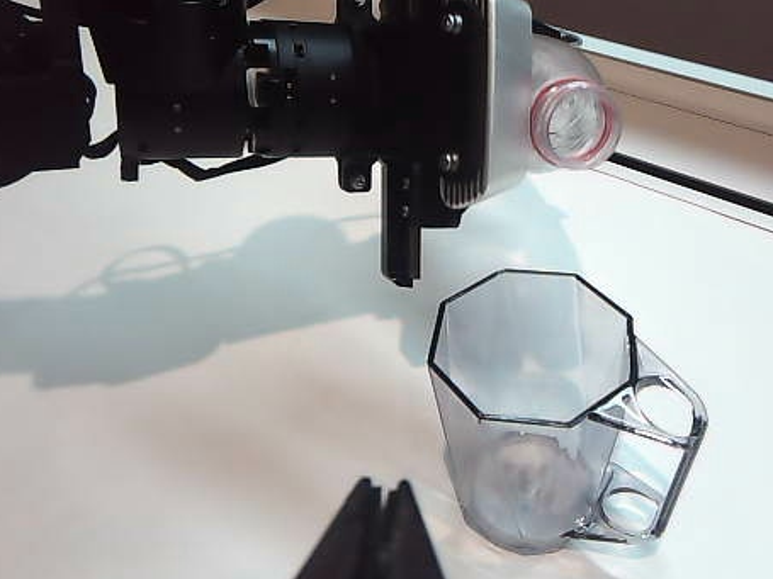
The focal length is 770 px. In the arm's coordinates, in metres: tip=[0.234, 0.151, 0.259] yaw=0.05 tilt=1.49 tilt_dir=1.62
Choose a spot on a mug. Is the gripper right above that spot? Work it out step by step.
Mug: at (542, 369)
Going straight down, the gripper lands: below the image
Error right in the image ~ 0.043 m
Error up in the image ~ 0.191 m
Image right, in the arm's axes = (cos(yaw), sin(yaw)) = (cos(0.05), sin(0.05)) = (0.999, 0.050)
Image up, in the arm's axes = (-sin(yaw), cos(yaw)) = (-0.050, 0.999)
Move = error right * image right + error up * image up = 0.043 * (0.999, 0.050) + 0.191 * (-0.050, 0.999) = (0.033, 0.193) m
Target = tip + move = (0.234, 0.151) + (0.033, 0.193) = (0.267, 0.344) m
Length of the move = sqrt(0.033**2 + 0.193**2) = 0.196 m
Lined up (within 0.02 m)? 0.196 >= 0.02, so no
